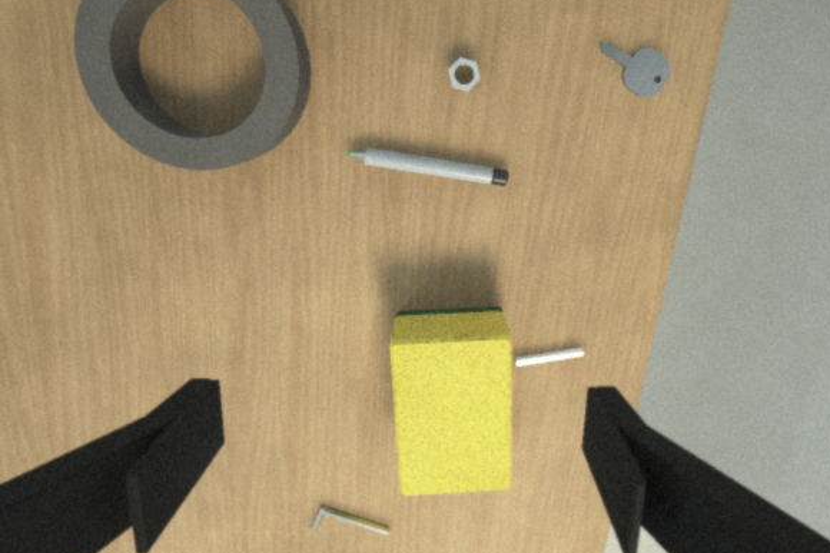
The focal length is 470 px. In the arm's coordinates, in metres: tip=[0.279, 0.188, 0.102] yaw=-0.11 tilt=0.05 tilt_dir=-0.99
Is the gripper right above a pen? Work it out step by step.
Pen: at (431, 166)
Where the gripper would land: (422, 230)
Error right in the image ≈ 0.006 m
Error up in the image ≈ 0.041 m
Image right, in the arm's axes = (cos(yaw), sin(yaw)) = (cos(-0.11), sin(-0.11)) = (0.994, -0.110)
Image up, in the arm's axes = (-sin(yaw), cos(yaw)) = (0.110, 0.994)
Move = error right * image right + error up * image up = 0.006 * (0.994, -0.110) + 0.041 * (0.110, 0.994) = (0.010, 0.040) m
Target = tip + move = (0.279, 0.188) + (0.010, 0.040) = (0.289, 0.228) m
Length of the move = sqrt(0.010^2 + 0.040^2) = 0.041 m
Lined up (within 0.02 m)? 0.041 >= 0.02, so no
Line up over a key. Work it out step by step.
Key: at (640, 69)
Where the gripper would land: (422, 230)
Error right in the image ≈ 0.124 m
Error up in the image ≈ 0.098 m
Image right, in the arm's axes = (cos(yaw), sin(yaw)) = (cos(-0.11), sin(-0.11)) = (0.994, -0.110)
Image up, in the arm's axes = (-sin(yaw), cos(yaw)) = (0.110, 0.994)
Move = error right * image right + error up * image up = 0.124 * (0.994, -0.110) + 0.098 * (0.110, 0.994) = (0.134, 0.084) m
Target = tip + move = (0.279, 0.188) + (0.134, 0.084) = (0.413, 0.272) m
Length of the move = sqrt(0.134^2 + 0.084^2) = 0.158 m
Lined up to begin with (within 0.02 m)? 0.158 >= 0.02, so no
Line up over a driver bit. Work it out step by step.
Driver bit: at (548, 356)
Where the gripper would land: (422, 230)
Error right in the image ≈ 0.084 m
Error up in the image ≈ -0.083 m
Image right, in the arm's axes = (cos(yaw), sin(yaw)) = (cos(-0.11), sin(-0.11)) = (0.994, -0.110)
Image up, in the arm's axes = (-sin(yaw), cos(yaw)) = (0.110, 0.994)
Move = error right * image right + error up * image up = 0.084 * (0.994, -0.110) + (-0.083) * (0.110, 0.994) = (0.074, -0.092) m
Target = tip + move = (0.279, 0.188) + (0.074, -0.092) = (0.353, 0.096) m
Length of the move = sqrt(0.074^2 + (-0.092)^2) = 0.118 m
Lined up to begin with (within 0.02 m)? 0.118 >= 0.02, so no
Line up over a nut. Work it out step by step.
Nut: at (472, 68)
Where the gripper would land: (422, 230)
Error right in the image ≈ 0.028 m
Error up in the image ≈ 0.097 m
Image right, in the arm's axes = (cos(yaw), sin(yaw)) = (cos(-0.11), sin(-0.11)) = (0.994, -0.110)
Image up, in the arm's axes = (-sin(yaw), cos(yaw)) = (0.110, 0.994)
Move = error right * image right + error up * image up = 0.028 * (0.994, -0.110) + 0.097 * (0.110, 0.994) = (0.039, 0.093) m
Target = tip + move = (0.279, 0.188) + (0.039, 0.093) = (0.318, 0.281) m
Length of the move = sqrt(0.039^2 + 0.093^2) = 0.101 m
Lined up to begin with (within 0.02 m)? 0.101 >= 0.02, so no
